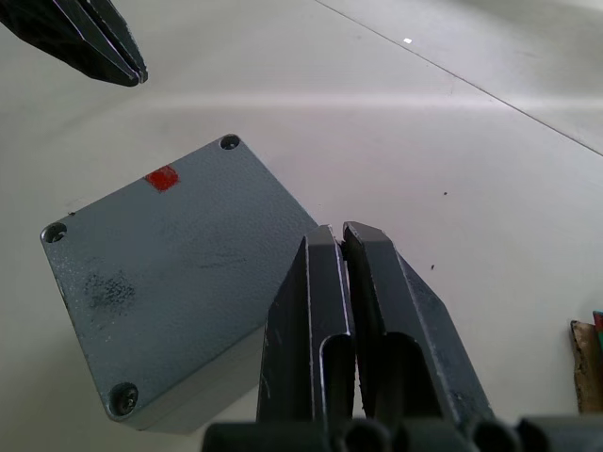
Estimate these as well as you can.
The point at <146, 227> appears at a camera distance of 11.7 cm.
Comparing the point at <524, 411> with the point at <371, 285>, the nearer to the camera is the point at <371, 285>.
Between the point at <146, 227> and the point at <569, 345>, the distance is 16.2 cm.
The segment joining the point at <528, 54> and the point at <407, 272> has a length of 26.0 cm.
